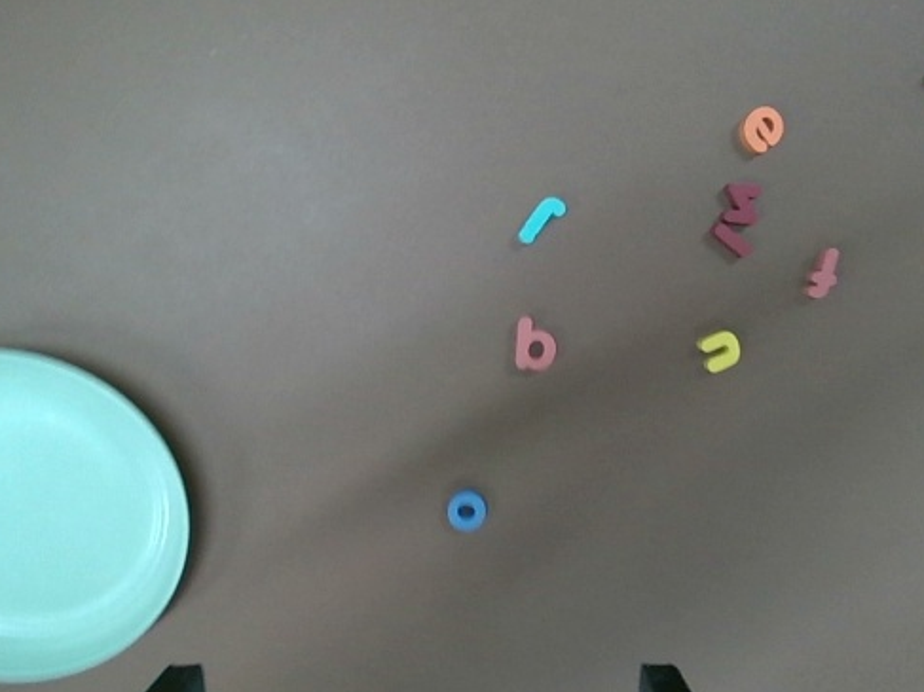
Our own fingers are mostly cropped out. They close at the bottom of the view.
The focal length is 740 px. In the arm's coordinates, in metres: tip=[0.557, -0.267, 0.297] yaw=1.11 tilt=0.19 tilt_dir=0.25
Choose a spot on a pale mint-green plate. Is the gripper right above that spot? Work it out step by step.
Pale mint-green plate: pixel (23, 522)
Where the gripper would land: (393, 395)
Gap right in the image ≈ -0.222 m
Gap up in the image ≈ -0.062 m
Image right, in the arm's axes = (cos(yaw), sin(yaw)) = (cos(1.11), sin(1.11)) = (0.445, 0.896)
Image up, in the arm's axes = (-sin(yaw), cos(yaw)) = (-0.896, 0.445)
Move = gap right * image right + gap up * image up = -0.222 * (0.445, 0.896) + (-0.062) * (-0.896, 0.445) = (-0.043, -0.227) m
Target = tip + move = (0.557, -0.267) + (-0.043, -0.227) = (0.514, -0.494) m
Length of the move = sqrt((-0.043)^2 + (-0.227)^2) = 0.231 m
Lined up (within 0.02 m)? 0.231 >= 0.02, so no
